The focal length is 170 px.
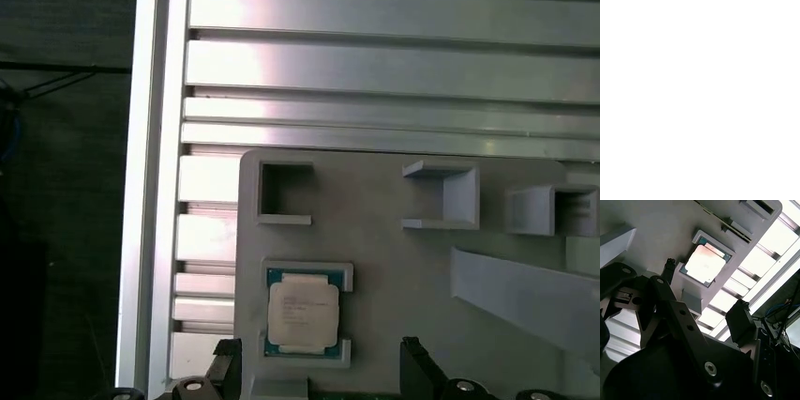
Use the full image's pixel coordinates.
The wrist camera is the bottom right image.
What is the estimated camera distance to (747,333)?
12.6 cm

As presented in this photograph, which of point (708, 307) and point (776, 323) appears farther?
point (776, 323)

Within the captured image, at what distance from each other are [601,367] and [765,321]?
126.6 centimetres

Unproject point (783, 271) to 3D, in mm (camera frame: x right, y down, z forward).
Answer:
(122, -42, 248)

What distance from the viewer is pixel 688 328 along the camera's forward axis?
0.081 m

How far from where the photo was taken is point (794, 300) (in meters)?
1.189

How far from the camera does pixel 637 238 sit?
8.30 inches

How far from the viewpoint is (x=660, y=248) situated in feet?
0.716

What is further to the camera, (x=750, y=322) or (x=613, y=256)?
(x=613, y=256)

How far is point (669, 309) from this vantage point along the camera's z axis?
0.279 feet

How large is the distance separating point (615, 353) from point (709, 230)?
1.010ft

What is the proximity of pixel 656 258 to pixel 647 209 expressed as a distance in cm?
6.1

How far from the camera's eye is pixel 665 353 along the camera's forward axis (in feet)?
0.227

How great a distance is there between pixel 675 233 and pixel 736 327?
0.470 feet

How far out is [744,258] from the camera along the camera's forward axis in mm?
228

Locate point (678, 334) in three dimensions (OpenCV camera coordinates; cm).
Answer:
(-1.0, 1.6, 7.5)

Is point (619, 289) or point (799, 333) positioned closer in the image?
point (619, 289)
